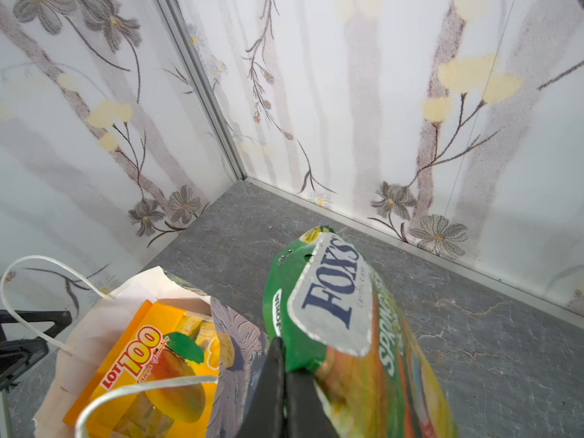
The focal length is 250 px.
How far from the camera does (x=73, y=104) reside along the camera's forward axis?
1.539ft

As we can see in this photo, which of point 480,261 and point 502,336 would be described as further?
point 480,261

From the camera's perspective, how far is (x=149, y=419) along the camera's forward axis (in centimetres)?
24.9

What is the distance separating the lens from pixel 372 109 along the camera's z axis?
42.1 centimetres

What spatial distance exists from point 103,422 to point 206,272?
37.3cm

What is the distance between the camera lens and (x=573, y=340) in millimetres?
383

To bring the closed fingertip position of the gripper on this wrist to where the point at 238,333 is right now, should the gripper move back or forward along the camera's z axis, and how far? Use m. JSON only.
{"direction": "forward", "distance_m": 0.154}

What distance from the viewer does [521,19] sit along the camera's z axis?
0.850ft

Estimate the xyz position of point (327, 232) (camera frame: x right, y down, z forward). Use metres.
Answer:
(0.023, 0.008, 0.164)

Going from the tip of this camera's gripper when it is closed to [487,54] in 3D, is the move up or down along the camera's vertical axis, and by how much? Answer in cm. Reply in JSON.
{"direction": "up", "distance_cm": 22.9}

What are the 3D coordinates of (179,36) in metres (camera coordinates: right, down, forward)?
(-0.261, -0.395, 0.549)

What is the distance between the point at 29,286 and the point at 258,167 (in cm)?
59.4

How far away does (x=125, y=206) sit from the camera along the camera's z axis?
2.000ft

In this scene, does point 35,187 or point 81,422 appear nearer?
point 81,422

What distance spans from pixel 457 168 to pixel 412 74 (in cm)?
15.6

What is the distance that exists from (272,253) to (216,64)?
1.451ft

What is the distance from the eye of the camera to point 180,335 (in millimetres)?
302

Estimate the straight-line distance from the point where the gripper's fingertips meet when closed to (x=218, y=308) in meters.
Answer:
0.165

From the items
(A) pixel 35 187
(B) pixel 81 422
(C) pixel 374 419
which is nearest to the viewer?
(C) pixel 374 419

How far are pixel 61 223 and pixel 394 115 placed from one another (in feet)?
2.289

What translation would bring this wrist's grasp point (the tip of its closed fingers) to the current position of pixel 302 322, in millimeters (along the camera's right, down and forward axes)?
(8, -11, 0)

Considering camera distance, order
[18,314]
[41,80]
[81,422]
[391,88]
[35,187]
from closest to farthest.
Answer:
1. [81,422]
2. [18,314]
3. [391,88]
4. [41,80]
5. [35,187]

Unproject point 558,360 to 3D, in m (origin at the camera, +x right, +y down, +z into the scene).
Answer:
(0.381, 0.190, 0.373)

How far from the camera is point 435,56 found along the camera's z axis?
323 millimetres

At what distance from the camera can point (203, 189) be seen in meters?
0.770

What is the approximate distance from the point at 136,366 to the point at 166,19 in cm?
62.7

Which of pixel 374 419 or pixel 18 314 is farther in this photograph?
pixel 18 314
